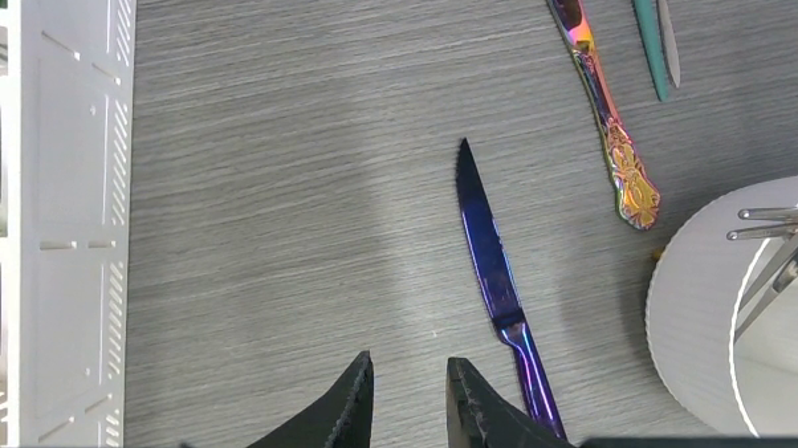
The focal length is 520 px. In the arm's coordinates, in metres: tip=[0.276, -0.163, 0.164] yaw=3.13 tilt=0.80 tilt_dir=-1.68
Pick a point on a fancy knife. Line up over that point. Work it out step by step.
Fancy knife: at (605, 114)
Where the gripper would land: (388, 314)
Gap right in the picture: about 0.123 m
Gap up in the picture: about 0.113 m
Picture right, in the arm's axes = (cos(yaw), sin(yaw)) = (cos(3.13), sin(3.13)) = (-1.000, 0.012)
Picture up, in the arm's axes = (-sin(yaw), cos(yaw)) = (-0.012, -1.000)
Move = gap right * picture right + gap up * picture up = 0.123 * (-1.000, 0.012) + 0.113 * (-0.012, -1.000) = (-0.124, -0.112) m
Target = tip + move = (0.276, -0.163) + (-0.124, -0.112) = (0.152, -0.275) m
Length of the move = sqrt((-0.124)^2 + (-0.112)^2) = 0.167 m
Lined up before the move (within 0.02 m)? 0.167 >= 0.02, so no
